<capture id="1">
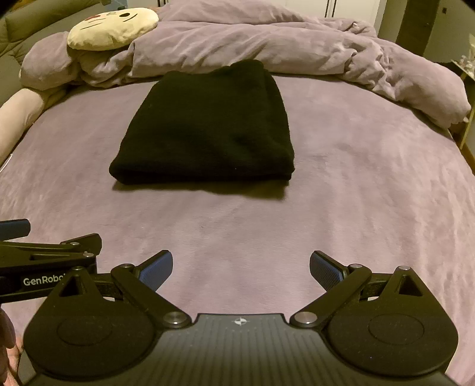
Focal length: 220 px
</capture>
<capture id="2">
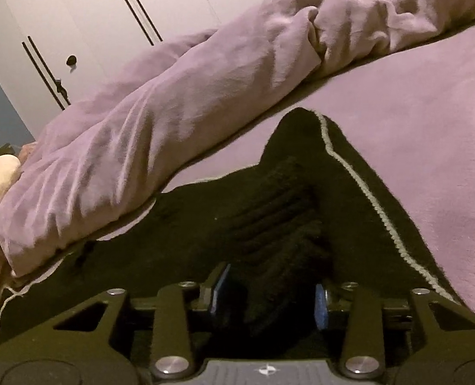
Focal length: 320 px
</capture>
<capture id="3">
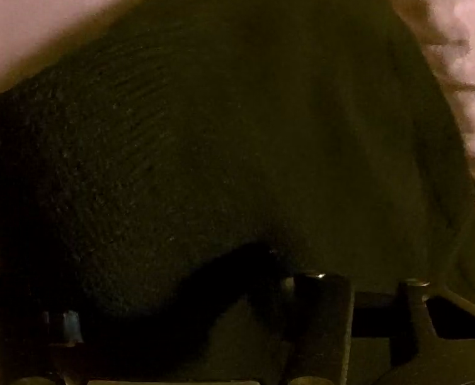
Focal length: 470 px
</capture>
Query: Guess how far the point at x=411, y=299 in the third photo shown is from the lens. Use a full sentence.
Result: The point at x=411, y=299 in the third photo shown appears at a camera distance of 0.093m.
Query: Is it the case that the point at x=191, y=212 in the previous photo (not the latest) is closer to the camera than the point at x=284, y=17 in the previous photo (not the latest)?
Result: yes
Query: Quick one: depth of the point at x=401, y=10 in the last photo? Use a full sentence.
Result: The point at x=401, y=10 in the last photo lies at roughly 0.354m from the camera.
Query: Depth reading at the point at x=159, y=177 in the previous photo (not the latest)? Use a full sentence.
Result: By my estimate, the point at x=159, y=177 in the previous photo (not the latest) is 0.436m from the camera.
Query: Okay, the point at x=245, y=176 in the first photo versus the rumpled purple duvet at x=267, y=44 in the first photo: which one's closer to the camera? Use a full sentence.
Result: For the point at x=245, y=176 in the first photo versus the rumpled purple duvet at x=267, y=44 in the first photo, closer to the camera is the point at x=245, y=176 in the first photo.
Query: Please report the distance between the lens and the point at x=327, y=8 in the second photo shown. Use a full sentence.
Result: Relative to the camera, the point at x=327, y=8 in the second photo shown sits at a depth of 0.388m.
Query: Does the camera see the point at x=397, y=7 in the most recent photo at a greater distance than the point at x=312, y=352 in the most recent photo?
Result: yes
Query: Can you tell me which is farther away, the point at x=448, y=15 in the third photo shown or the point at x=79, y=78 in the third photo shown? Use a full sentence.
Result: Seen from the camera, of the point at x=448, y=15 in the third photo shown and the point at x=79, y=78 in the third photo shown the further one is the point at x=448, y=15 in the third photo shown.
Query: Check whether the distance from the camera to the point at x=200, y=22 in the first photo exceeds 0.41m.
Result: yes
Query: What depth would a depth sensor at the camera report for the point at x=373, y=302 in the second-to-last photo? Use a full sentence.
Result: Relative to the camera, the point at x=373, y=302 in the second-to-last photo sits at a depth of 0.079m.
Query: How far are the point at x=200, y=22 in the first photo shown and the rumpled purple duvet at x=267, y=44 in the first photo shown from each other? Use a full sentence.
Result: From the point at x=200, y=22 in the first photo shown to the rumpled purple duvet at x=267, y=44 in the first photo shown it is 0.358m.
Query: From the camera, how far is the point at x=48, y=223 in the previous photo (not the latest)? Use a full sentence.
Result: Measured from the camera, the point at x=48, y=223 in the previous photo (not the latest) is 0.432m away.
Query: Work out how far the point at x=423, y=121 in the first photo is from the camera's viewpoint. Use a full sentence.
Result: The point at x=423, y=121 in the first photo lies at roughly 0.455m from the camera.
